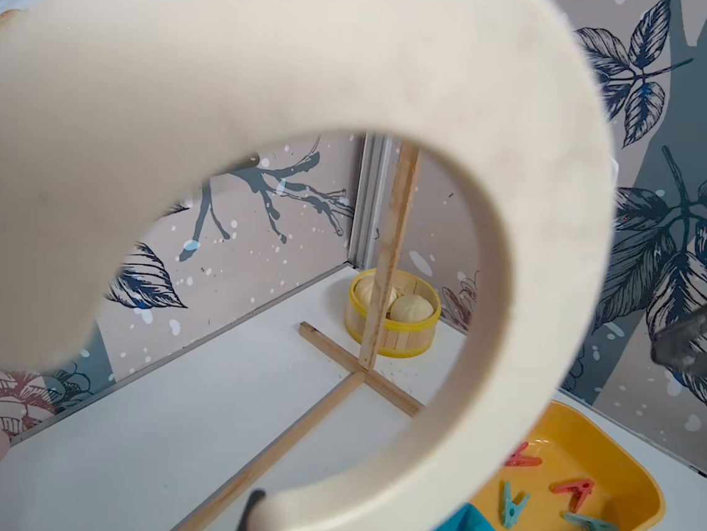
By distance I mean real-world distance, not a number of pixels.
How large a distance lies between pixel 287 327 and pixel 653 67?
62.0 cm

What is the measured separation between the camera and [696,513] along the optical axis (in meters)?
0.595

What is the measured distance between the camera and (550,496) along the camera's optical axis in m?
0.563

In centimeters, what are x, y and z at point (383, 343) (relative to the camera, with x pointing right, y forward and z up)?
(4.5, 72.2, -12.4)

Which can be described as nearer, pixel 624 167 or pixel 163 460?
pixel 163 460

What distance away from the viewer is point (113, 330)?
587 millimetres

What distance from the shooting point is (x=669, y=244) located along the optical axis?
65.1cm

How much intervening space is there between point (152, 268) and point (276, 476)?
33.6 cm

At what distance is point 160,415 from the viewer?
55.2 cm

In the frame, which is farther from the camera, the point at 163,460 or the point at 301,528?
the point at 163,460

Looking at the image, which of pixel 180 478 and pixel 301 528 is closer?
pixel 301 528

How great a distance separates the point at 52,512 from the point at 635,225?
0.832 m

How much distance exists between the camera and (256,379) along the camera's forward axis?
25.04 inches

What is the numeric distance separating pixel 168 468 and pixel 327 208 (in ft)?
1.856

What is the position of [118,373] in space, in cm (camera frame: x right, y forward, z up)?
(-37.0, 61.2, -15.9)

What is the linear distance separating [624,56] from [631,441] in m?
0.501

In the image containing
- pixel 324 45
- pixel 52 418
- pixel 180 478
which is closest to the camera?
pixel 324 45

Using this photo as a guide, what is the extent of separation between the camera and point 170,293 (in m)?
0.650

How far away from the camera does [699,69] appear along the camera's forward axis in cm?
57.5

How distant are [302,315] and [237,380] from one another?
0.193 meters

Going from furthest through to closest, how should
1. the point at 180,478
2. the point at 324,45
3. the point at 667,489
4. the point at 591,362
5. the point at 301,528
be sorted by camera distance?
the point at 591,362
the point at 667,489
the point at 180,478
the point at 301,528
the point at 324,45

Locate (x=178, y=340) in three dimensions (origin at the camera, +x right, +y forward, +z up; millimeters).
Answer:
(-304, 687, -120)

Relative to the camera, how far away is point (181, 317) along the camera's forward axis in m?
0.681
